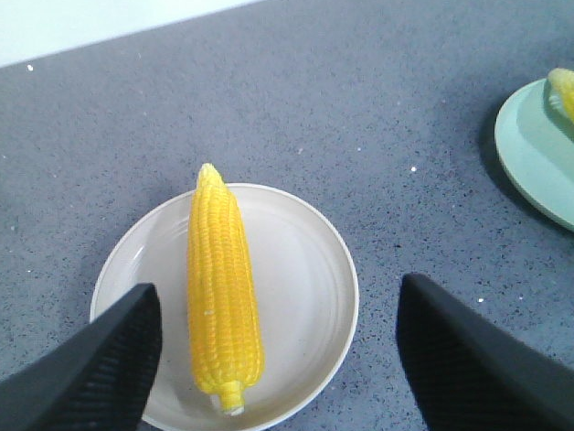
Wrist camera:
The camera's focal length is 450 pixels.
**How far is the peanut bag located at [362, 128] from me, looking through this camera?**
I don't see any peanut bag in this image.

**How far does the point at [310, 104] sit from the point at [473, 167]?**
177 mm.

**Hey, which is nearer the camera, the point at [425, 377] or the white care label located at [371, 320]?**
I don't see any white care label in this image.

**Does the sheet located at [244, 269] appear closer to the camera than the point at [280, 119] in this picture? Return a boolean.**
I can't tell, because I don't see any sheet.

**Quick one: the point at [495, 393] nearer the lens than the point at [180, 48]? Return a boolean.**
True

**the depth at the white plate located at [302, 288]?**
358 mm.

